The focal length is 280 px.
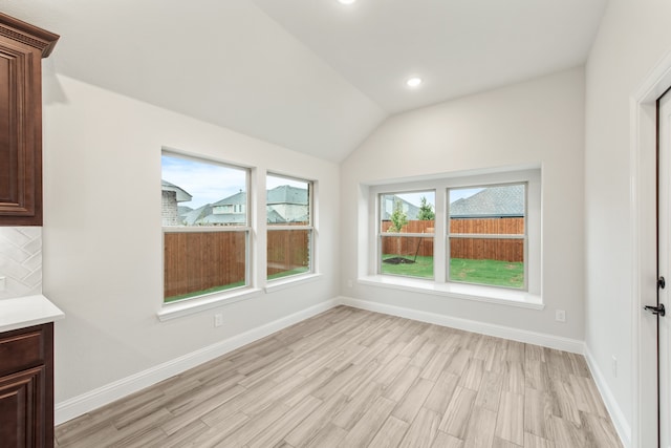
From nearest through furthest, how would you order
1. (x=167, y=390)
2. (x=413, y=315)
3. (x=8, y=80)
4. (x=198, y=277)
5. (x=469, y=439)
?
(x=8, y=80)
(x=469, y=439)
(x=167, y=390)
(x=198, y=277)
(x=413, y=315)

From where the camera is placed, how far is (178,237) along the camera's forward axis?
2.73m

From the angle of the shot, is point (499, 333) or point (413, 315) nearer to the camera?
point (499, 333)

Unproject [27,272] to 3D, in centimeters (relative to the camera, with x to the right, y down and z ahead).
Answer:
(-196, 31, 178)

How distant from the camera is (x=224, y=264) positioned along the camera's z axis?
3.15m

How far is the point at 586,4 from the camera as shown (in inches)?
82.1

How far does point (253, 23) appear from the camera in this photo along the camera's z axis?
7.28ft

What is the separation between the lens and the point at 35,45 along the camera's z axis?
1538 millimetres

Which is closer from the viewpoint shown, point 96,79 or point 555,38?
point 96,79

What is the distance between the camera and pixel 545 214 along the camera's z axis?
311 cm

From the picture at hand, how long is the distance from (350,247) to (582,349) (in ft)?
9.93

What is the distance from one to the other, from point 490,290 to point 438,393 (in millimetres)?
2018

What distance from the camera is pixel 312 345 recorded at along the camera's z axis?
124 inches

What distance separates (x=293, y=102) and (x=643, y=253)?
10.1 ft

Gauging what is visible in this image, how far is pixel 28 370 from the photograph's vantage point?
1393 millimetres

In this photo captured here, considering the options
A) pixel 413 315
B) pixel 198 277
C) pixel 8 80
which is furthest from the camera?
pixel 413 315

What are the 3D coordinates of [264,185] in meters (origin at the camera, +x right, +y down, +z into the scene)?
(-0.86, -0.47, 3.40)

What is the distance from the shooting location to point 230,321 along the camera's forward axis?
3008 millimetres

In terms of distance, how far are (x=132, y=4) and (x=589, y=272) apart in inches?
168

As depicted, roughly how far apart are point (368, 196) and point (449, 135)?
5.29 feet

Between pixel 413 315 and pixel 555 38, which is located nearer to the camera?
pixel 555 38

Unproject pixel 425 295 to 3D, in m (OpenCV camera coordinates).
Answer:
(1.25, 0.99, 3.91)

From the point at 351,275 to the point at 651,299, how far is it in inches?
135
